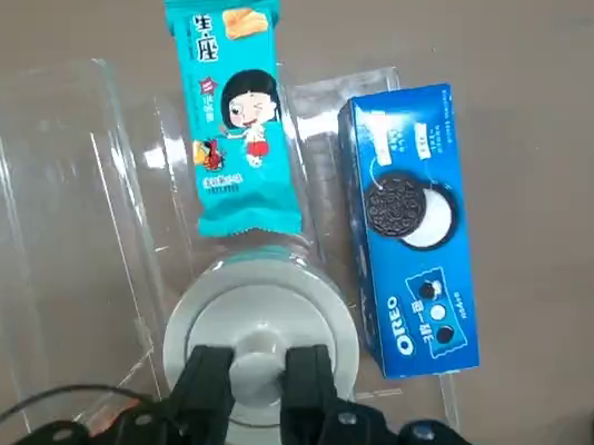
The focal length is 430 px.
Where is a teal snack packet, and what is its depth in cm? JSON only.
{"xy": [221, 30], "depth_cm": 20.7}
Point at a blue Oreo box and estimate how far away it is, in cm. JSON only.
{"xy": [397, 134], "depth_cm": 25.4}
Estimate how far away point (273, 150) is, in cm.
21.1
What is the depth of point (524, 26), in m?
0.335
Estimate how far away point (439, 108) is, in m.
0.254
